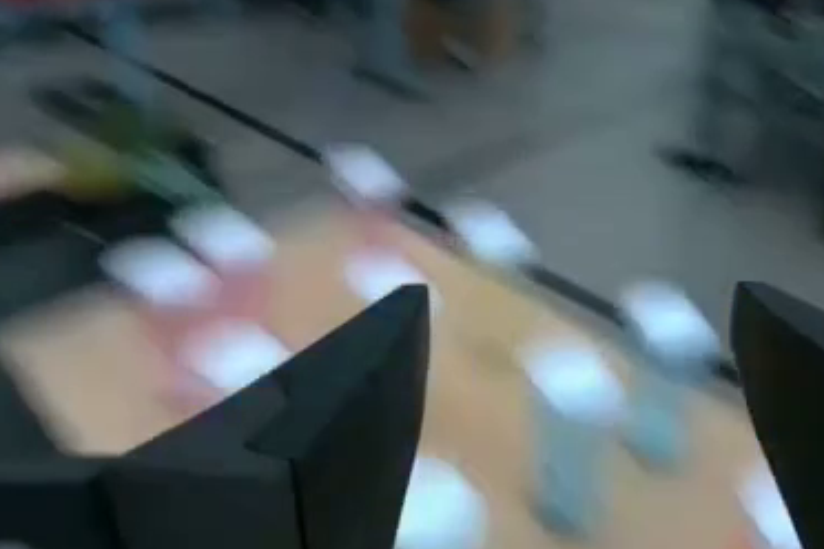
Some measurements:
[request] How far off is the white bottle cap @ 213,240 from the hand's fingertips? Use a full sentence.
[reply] The separation between the fingertips and the white bottle cap @ 213,240 measures 306 mm.
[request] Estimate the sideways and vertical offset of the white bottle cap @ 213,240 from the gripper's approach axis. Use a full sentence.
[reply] In the gripper's frame, pointing the fingers straight at the white bottle cap @ 213,240 calls for a shift of 163 mm to the left and 98 mm down.
